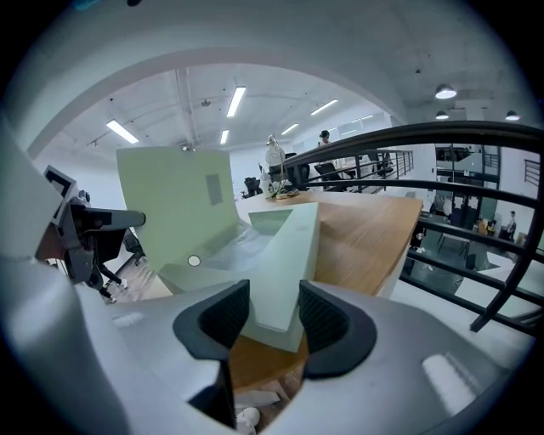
<question>depth of the surface at (284, 318)
Roughly is fine.</question>
<answer>9 cm</answer>
<question>depth of the surface at (217, 273)
Roughly is fine.</question>
<answer>14 cm</answer>
<question>depth of the lid at (174, 205)
Roughly is fine.</question>
<answer>23 cm</answer>
<question>depth of the surface at (177, 128)
Roughly is fine.</question>
<answer>329 cm</answer>
<question>depth of the surface at (234, 314)
Roughly is fine.</question>
<answer>8 cm</answer>
